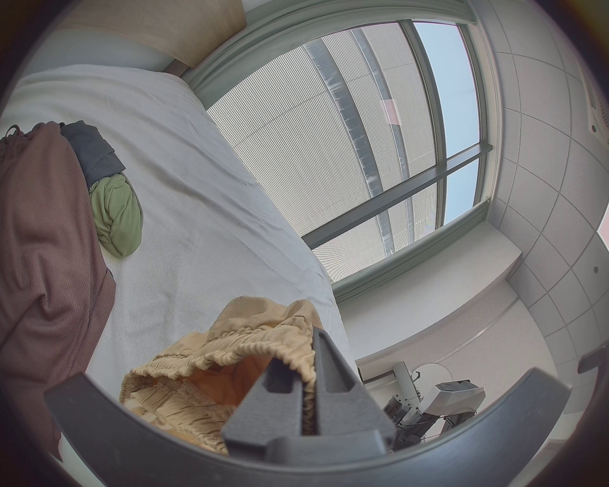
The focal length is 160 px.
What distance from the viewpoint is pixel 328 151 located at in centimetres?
113.2

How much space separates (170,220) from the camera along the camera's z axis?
0.288 meters

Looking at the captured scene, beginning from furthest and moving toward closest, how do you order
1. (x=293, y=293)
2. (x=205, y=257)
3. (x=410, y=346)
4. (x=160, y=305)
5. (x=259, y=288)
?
(x=410, y=346)
(x=293, y=293)
(x=259, y=288)
(x=205, y=257)
(x=160, y=305)

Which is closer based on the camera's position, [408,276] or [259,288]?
[259,288]

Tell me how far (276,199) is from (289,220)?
0.236m

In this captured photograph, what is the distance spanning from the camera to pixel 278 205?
1.349 metres

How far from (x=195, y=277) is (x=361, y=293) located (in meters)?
2.068

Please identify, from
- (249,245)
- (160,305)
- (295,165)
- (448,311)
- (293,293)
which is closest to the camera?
(160,305)

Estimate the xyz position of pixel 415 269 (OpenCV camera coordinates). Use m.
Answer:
(1.505, 0.345, 1.927)

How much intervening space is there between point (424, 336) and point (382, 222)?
1655 millimetres

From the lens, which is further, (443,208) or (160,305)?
(443,208)

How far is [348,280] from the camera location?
1.880 m

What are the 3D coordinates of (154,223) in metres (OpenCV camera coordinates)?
(-0.289, -0.039, 0.247)

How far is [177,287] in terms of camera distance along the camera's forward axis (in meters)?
0.245

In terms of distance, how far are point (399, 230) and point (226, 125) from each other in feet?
6.116

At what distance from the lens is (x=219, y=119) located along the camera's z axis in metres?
0.831

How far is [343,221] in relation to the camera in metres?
1.517

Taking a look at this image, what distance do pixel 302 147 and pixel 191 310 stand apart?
1.183 metres

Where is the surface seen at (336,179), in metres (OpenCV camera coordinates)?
(0.270, -0.534, 1.299)

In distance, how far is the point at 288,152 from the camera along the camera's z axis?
1.085 m

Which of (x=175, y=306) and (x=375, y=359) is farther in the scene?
(x=375, y=359)

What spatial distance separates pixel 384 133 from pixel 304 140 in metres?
0.677

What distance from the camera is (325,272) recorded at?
1635 mm
